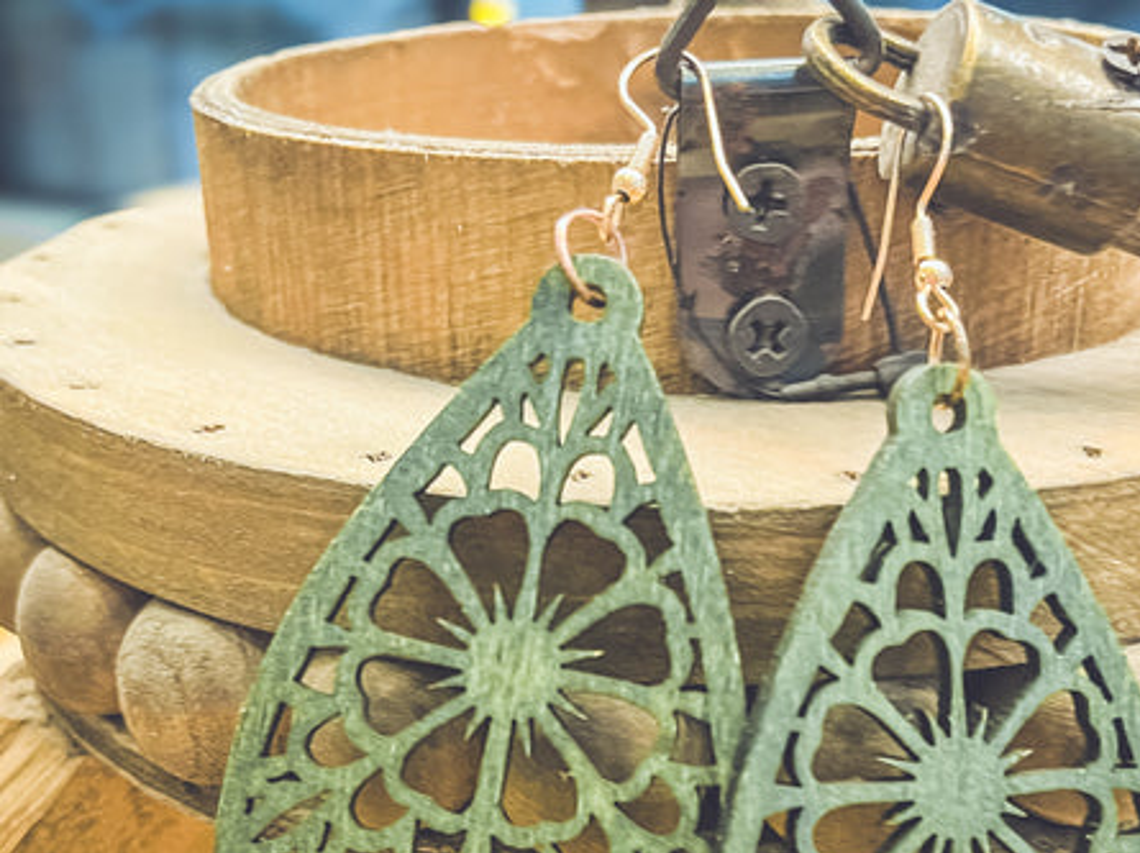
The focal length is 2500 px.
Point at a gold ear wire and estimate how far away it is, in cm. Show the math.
Location: (926, 254)
Opposite edges: (923, 96), (954, 398)
Apparent span = √((954 − 923)² + (398 − 96)²) = 304 px
True span ≈ 2.5 cm
Distance = focal length × true span / apparent span = 2500 × 2.5 / 304 = 20.6 cm
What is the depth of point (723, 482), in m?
0.215
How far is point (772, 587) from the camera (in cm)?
21.2
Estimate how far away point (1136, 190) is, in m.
0.223
